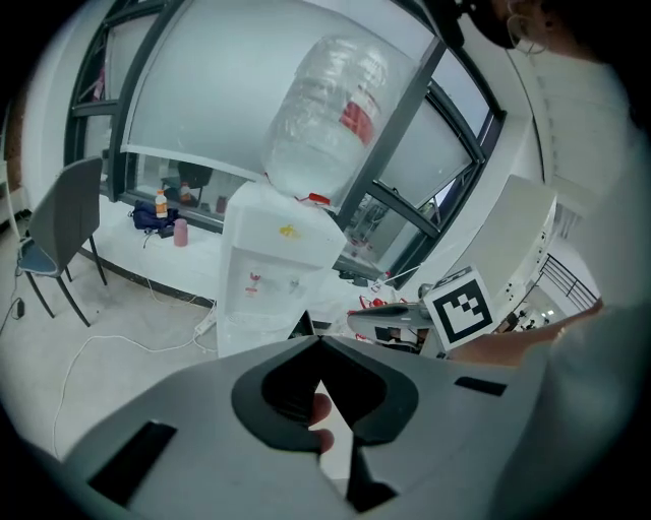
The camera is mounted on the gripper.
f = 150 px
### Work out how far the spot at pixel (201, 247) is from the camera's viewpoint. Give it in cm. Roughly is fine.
The depth is 73 cm.

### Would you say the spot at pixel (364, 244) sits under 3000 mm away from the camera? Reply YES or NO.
YES

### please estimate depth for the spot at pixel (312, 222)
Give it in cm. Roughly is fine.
Approximately 35 cm.

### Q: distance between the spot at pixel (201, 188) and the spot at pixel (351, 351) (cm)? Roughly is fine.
Estimated: 127 cm.

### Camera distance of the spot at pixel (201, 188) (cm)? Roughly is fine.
I'd estimate 84 cm.

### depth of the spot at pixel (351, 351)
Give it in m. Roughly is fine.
Maybe 0.08 m.

